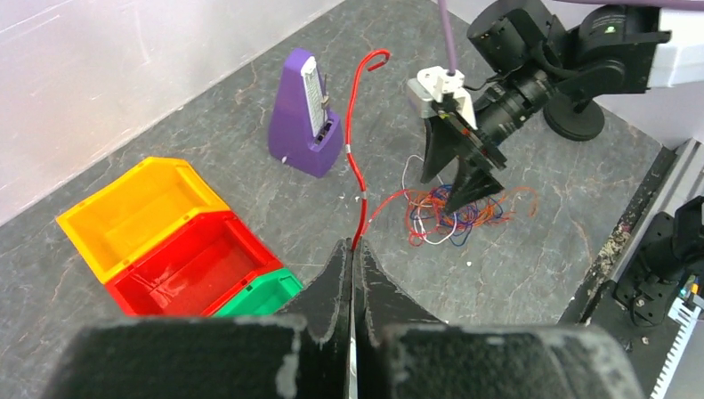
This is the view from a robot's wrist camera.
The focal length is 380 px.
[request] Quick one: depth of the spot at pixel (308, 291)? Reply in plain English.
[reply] The camera's distance to the spot at pixel (308, 291) comes out to 9.4 cm.
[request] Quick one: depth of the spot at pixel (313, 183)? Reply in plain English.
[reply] The camera's distance to the spot at pixel (313, 183) comes out to 63.8 cm.
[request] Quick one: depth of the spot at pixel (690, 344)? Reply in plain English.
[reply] The camera's distance to the spot at pixel (690, 344) comes out to 55.4 cm.
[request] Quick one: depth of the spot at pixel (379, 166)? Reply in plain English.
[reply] The camera's distance to the spot at pixel (379, 166) comes out to 66.1 cm.
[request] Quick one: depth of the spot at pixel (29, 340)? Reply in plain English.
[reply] The camera's distance to the spot at pixel (29, 340) comes out to 50.7 cm.
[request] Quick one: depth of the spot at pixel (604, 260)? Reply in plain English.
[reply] The camera's distance to the spot at pixel (604, 260) comes out to 61.3 cm.
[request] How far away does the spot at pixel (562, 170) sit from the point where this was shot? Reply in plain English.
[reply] In this image, the depth of the spot at pixel (562, 170) is roughly 68.3 cm.
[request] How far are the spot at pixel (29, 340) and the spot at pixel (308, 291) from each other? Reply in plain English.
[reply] The segment joining the spot at pixel (29, 340) and the spot at pixel (308, 291) has a length of 60.6 cm.
